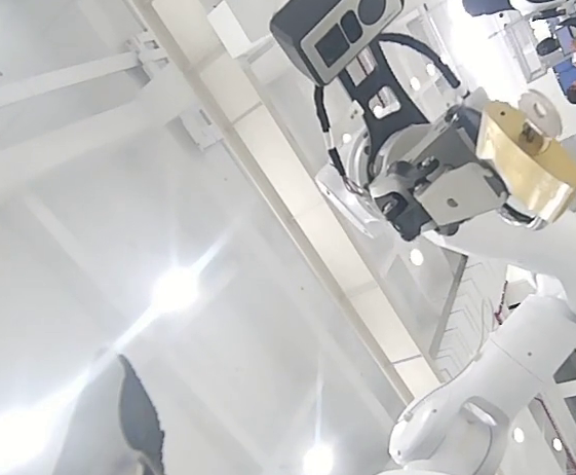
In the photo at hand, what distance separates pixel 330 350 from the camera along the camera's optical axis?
5285mm

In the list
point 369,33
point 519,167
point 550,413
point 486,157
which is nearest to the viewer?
point 519,167

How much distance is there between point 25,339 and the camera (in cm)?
433.6

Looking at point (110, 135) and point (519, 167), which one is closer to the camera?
point (519, 167)

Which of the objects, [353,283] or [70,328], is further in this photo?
[353,283]

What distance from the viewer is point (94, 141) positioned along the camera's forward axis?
4.95 meters

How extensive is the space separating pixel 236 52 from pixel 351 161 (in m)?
4.97

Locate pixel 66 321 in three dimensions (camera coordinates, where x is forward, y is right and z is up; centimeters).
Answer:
(449.8, -186.3, -72.6)

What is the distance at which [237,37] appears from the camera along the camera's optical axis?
4972 millimetres

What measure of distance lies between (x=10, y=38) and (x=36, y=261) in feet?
6.46

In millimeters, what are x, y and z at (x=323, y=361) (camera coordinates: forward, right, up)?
(5204, 382, -1322)

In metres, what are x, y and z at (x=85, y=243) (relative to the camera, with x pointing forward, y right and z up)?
(4.707, -1.733, -0.072)

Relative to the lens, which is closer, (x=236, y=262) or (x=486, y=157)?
(x=486, y=157)

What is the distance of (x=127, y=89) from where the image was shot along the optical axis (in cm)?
536.9

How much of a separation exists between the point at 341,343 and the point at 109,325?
7.584 ft

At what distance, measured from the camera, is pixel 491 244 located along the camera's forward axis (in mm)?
447

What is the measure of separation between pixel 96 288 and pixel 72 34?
7.859ft

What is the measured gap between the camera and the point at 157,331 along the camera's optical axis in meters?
4.61

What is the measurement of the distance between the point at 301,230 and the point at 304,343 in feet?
3.87

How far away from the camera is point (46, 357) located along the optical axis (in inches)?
171.38

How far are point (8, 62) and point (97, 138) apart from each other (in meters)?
0.92

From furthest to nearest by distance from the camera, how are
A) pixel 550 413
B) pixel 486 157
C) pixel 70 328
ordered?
1. pixel 550 413
2. pixel 70 328
3. pixel 486 157

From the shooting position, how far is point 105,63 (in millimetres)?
5310
